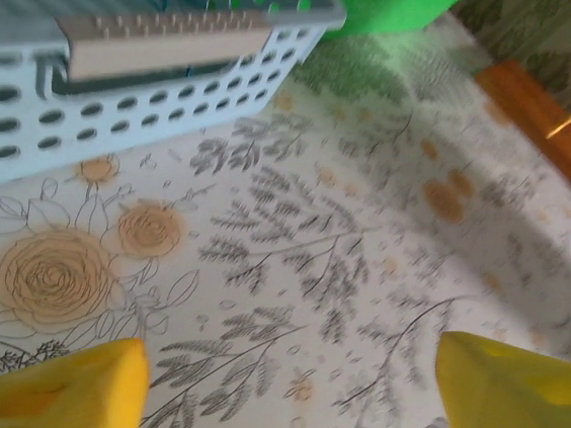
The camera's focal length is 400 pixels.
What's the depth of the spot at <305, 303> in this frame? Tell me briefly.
0.197 meters, roughly.
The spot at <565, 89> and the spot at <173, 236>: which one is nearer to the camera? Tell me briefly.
I'd say the spot at <173, 236>.
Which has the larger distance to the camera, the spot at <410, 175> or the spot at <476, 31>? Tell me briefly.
The spot at <476, 31> is more distant.
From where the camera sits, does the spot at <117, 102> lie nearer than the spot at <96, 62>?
No
